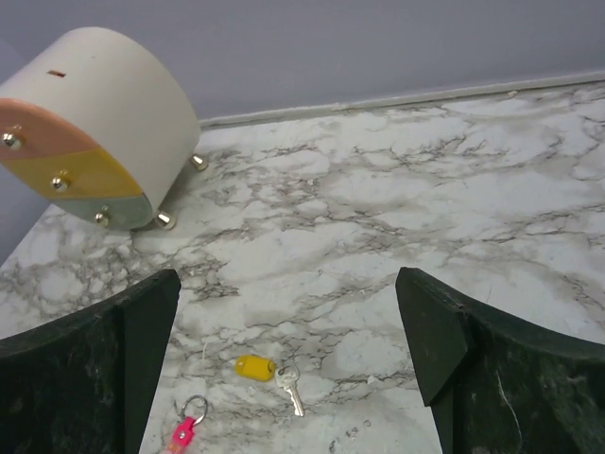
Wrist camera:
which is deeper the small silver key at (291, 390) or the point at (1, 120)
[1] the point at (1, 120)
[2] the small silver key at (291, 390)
1
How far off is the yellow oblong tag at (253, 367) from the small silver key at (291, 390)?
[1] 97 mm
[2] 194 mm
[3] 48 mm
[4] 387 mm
3
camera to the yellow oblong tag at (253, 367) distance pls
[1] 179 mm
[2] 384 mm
2
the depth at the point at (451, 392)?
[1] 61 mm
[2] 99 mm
2
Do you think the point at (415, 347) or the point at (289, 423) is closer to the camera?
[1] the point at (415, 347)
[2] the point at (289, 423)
1
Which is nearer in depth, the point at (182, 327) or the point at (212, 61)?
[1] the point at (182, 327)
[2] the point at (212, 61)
1
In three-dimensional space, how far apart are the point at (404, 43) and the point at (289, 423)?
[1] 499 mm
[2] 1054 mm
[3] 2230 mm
1
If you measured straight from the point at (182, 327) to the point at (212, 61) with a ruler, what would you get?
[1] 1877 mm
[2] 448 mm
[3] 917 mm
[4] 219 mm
2
